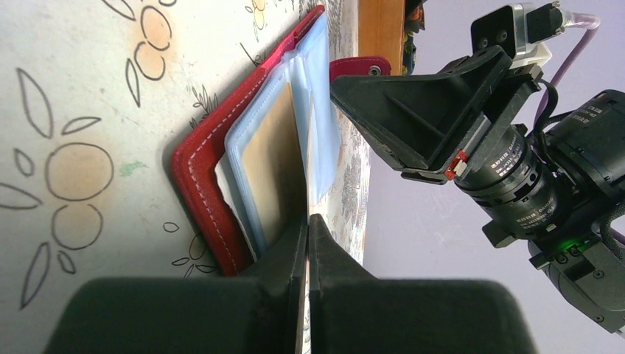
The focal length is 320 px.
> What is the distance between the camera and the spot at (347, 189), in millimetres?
368 millimetres
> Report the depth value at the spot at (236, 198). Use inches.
3.9 inches
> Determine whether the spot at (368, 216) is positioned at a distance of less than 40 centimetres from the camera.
No
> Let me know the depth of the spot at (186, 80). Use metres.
0.083 metres
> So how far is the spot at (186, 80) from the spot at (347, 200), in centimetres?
30.5 centimetres
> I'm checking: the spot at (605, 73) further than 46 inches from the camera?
No
